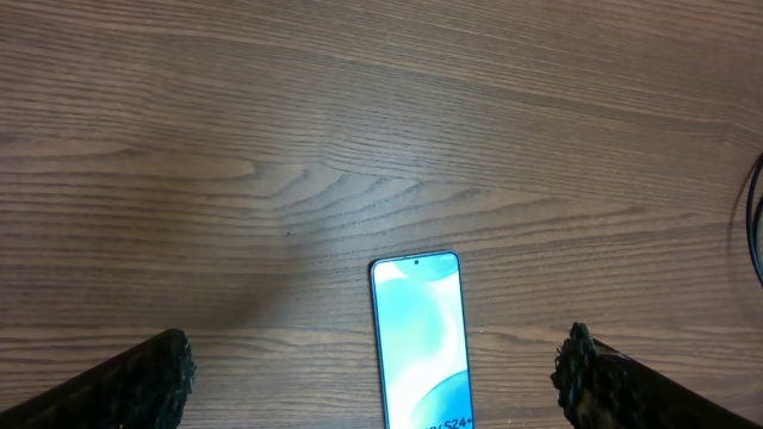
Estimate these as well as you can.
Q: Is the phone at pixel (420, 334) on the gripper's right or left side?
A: right
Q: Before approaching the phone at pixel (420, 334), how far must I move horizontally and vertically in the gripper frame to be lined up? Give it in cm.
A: 3.1 cm to the right, 15.0 cm down
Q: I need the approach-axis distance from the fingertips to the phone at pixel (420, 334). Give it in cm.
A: about 16.6 cm
